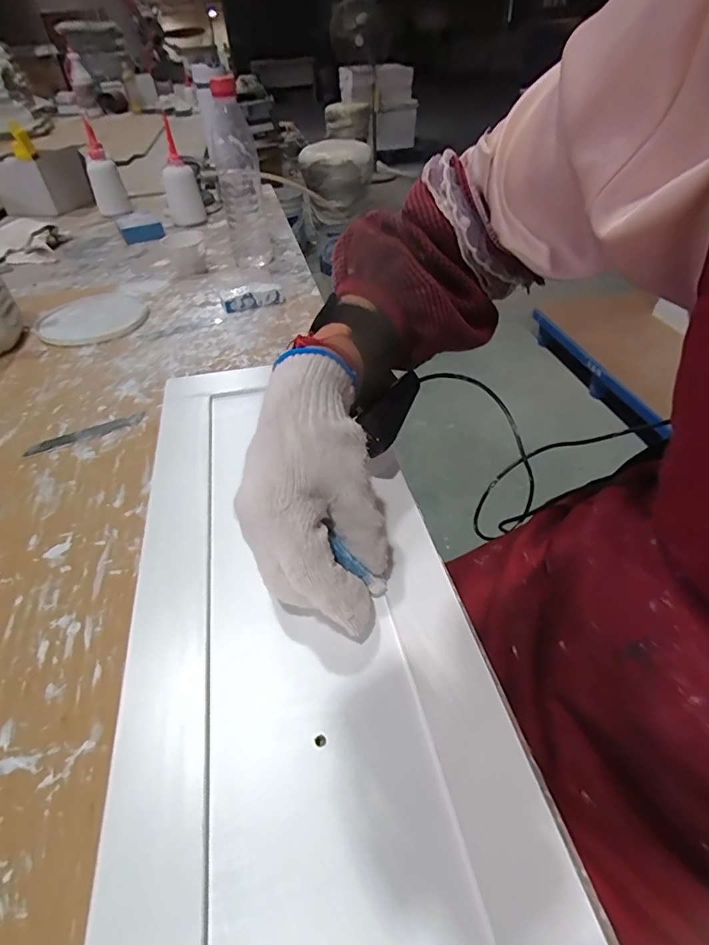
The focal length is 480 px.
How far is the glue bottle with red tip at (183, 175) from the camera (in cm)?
87.2
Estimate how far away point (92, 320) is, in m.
0.574
